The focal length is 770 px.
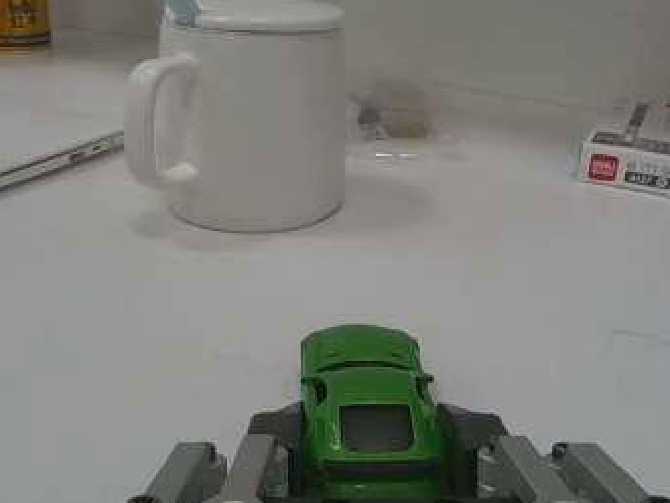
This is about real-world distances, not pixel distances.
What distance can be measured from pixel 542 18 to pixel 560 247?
0.994 feet

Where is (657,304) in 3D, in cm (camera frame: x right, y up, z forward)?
(13.0, -2.2, 30.9)

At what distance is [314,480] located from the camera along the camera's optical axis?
0.19m

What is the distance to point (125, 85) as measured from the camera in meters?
0.61

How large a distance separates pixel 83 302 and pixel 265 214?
0.309ft

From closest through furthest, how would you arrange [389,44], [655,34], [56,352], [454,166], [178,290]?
[56,352]
[178,290]
[454,166]
[655,34]
[389,44]

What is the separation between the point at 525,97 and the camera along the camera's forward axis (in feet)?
2.05

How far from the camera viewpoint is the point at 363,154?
46.6 centimetres

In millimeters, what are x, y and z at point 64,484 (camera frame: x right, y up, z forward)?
(-71, -61, 202)

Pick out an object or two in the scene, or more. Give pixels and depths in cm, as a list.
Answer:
- white mug [243, 111]: 33.1 cm

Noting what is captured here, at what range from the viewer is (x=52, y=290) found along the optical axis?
0.30m

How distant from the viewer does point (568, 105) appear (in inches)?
23.87

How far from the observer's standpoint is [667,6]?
21.70 inches

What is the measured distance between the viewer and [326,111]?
1.154 feet

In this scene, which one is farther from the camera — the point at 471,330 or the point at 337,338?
the point at 471,330

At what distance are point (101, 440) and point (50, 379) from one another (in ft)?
0.12

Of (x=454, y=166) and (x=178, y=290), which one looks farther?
(x=454, y=166)

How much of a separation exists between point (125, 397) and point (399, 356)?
85mm
